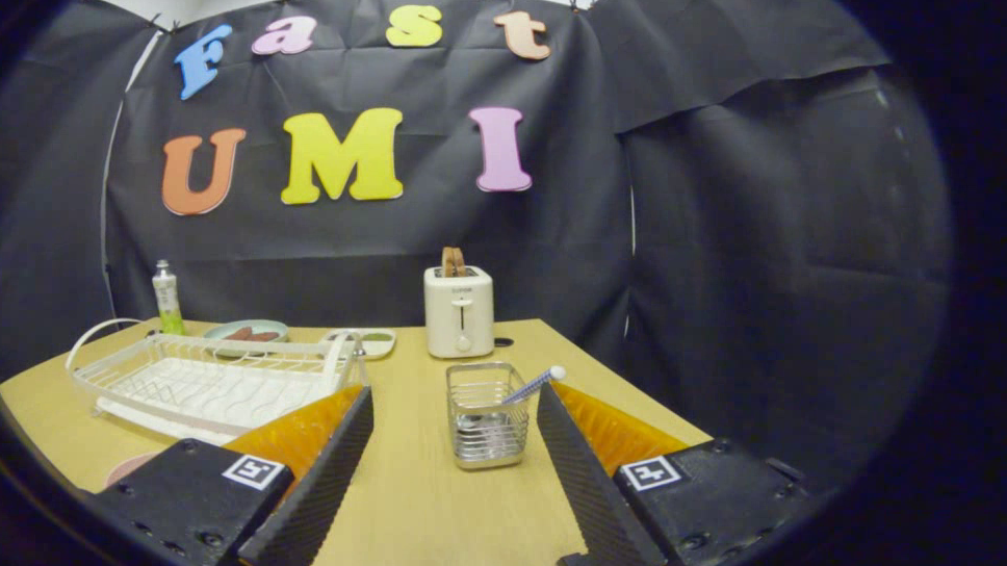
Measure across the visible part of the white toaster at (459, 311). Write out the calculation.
Real size ~ 12.1 cm
Edge pixels: (426, 313), (493, 310)
Apparent size = sqrt((493 - 426)**2 + (313 - 310)**2) = 67 px
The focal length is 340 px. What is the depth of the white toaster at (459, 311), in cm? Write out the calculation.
Depth = focal length * real size / apparent size = 340 * 12.1 / 67 = 61.4 cm
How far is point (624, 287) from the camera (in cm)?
97.3
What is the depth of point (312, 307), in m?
0.843
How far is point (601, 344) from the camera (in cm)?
98.7
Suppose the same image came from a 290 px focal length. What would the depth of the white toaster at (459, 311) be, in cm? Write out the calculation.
Depth = focal length * real size / apparent size = 290 * 12.1 / 67 = 52.4 cm
